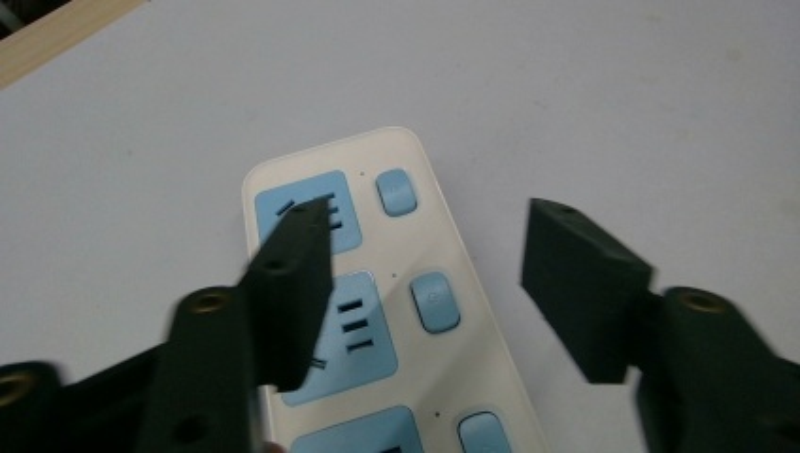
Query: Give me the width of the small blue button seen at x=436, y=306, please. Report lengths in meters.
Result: 0.012
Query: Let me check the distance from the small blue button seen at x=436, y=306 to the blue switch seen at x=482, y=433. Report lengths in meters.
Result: 0.036
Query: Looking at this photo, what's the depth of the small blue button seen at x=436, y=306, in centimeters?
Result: 12.5
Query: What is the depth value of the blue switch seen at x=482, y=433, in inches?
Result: 4.2
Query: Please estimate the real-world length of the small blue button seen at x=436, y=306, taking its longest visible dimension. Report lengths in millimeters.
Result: 18
